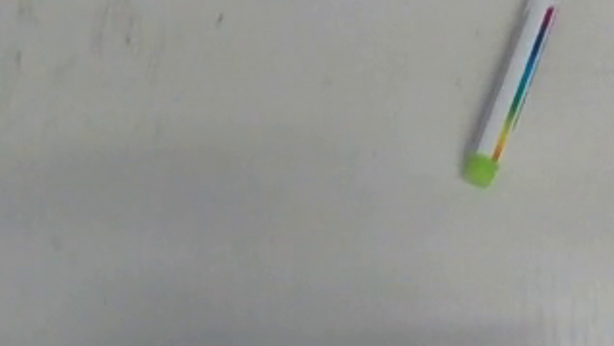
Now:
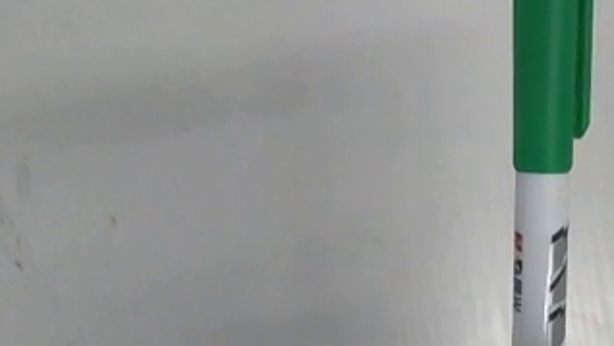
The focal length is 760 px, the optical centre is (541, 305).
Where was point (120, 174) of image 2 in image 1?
out of view
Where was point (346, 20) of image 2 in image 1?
out of view
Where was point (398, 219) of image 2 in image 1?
[481, 67]
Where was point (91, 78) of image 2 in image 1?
out of view
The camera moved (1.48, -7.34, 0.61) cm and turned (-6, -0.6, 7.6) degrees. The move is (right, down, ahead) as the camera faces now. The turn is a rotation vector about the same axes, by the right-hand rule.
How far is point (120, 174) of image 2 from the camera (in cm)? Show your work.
In image 1: out of view, so can't triangulate
Estimated depth: about 21.5 cm
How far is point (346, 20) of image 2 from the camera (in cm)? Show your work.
In image 1: out of view, so can't triangulate
Estimated depth: about 22.6 cm
